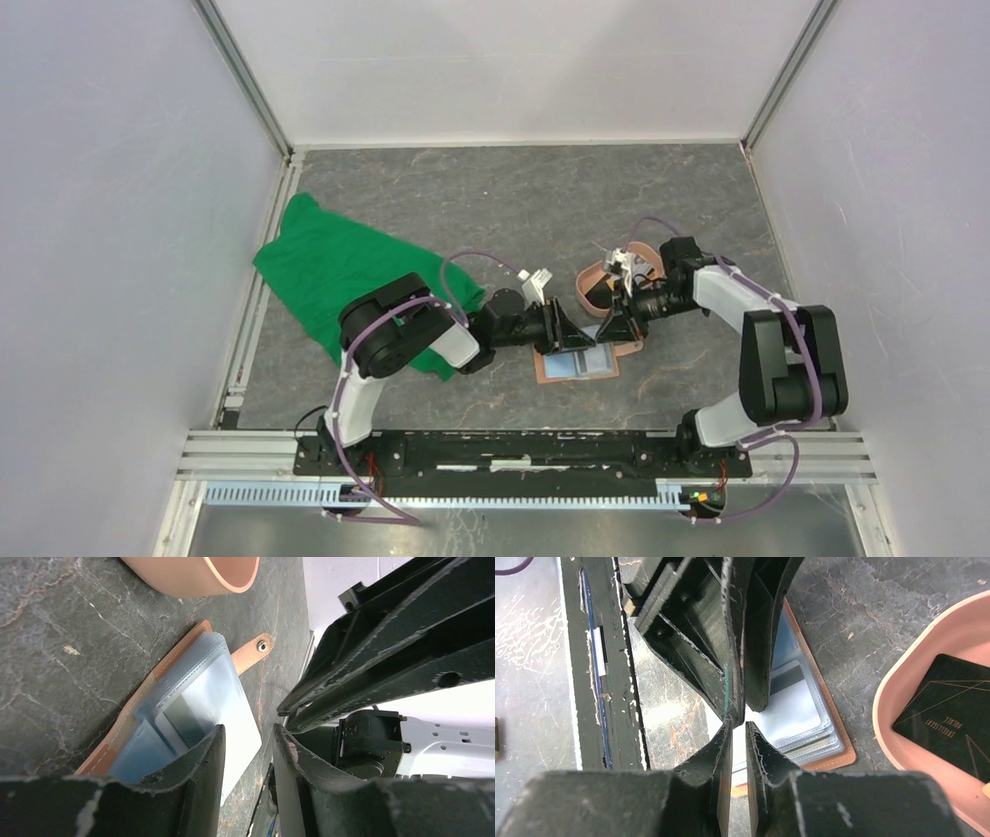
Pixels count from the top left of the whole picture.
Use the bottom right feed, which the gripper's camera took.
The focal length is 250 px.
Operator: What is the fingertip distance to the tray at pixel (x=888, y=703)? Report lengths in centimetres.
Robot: 8.6cm.
